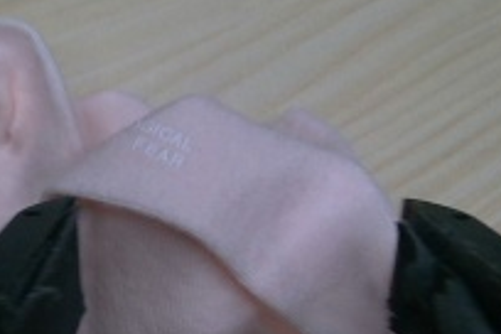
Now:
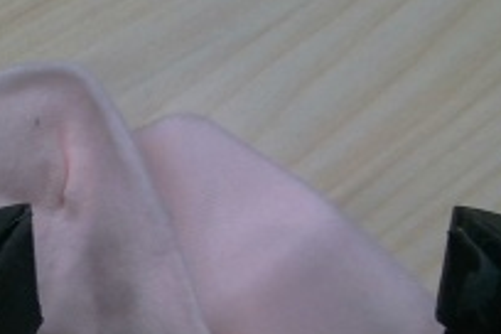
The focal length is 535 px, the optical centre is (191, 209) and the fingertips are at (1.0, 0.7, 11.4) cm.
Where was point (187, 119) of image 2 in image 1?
[122, 94]
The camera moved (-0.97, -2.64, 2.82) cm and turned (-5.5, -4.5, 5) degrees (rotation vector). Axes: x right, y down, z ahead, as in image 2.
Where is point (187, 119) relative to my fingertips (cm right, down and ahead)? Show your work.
Same point in image 1: (122, 94)
Lens distortion: small
Corrected for the turn = (122, 94) rotated by (5.5, 4.5, -5) degrees = (151, 45)
Disparity in y = 45 - 119 = -74 px
Pixels from centre = 45 - 209 = -164 px
Depth = (focal length * move down - pixels from centre * move ahead) / disparity = (535 * (-2.64) - (-164) * 2.82) / (-74) = (-1412.4 - (-462.48)) / (-74) = -949.92 / (-74) = 12.8 cm
Right of the camera = (x - centre x) * depth / focal length = (187 - 191) * 12.8 / 535 = -0.1 cm
Down from the camera = (y - centre y) * depth / focal length = (119 - 209) * 12.8 / 535 = -2.2 cm
From the fingertips = (right, down, depth) - fingertips = (-0.1, -2.2, 12.8) - (1.0, 0.7, 11.4) = (-1.1, -2.9, 1.4) cm
Between the fingers? no
